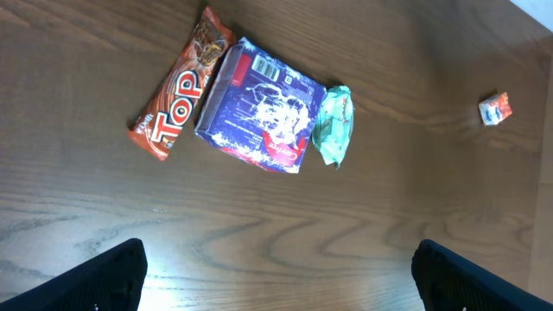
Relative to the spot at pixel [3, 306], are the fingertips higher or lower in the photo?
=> higher
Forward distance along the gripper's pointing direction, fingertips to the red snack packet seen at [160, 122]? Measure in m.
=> 0.217 m
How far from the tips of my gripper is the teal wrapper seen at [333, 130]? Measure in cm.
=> 30.5 cm
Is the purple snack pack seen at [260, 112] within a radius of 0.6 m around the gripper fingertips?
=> yep
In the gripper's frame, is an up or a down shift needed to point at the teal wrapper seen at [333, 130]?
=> down
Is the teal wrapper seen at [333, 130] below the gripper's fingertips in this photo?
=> nope
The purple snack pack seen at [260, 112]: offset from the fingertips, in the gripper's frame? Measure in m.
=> 0.021 m left, 0.024 m down and 0.235 m forward
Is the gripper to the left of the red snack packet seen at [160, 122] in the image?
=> nope
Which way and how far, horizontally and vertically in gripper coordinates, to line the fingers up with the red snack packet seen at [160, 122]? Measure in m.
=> 0.128 m left and 0.028 m down
